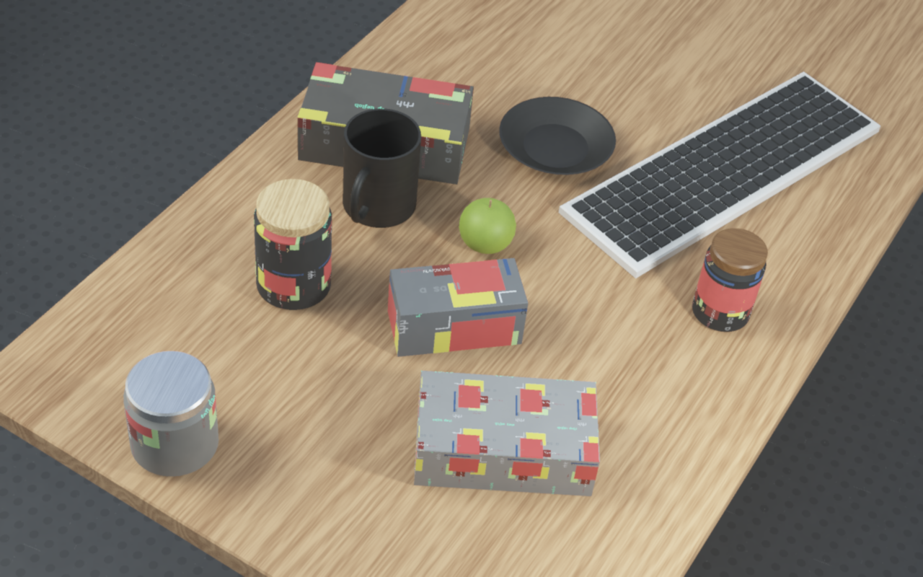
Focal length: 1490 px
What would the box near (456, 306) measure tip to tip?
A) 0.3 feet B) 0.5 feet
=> B) 0.5 feet
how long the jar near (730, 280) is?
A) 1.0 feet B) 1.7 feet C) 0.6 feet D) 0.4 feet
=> D) 0.4 feet
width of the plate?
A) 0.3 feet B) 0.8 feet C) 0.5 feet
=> C) 0.5 feet
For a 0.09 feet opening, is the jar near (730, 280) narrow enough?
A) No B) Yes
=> A) No
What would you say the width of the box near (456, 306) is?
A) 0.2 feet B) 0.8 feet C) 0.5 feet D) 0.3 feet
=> D) 0.3 feet
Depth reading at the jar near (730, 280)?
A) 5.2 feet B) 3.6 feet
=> A) 5.2 feet
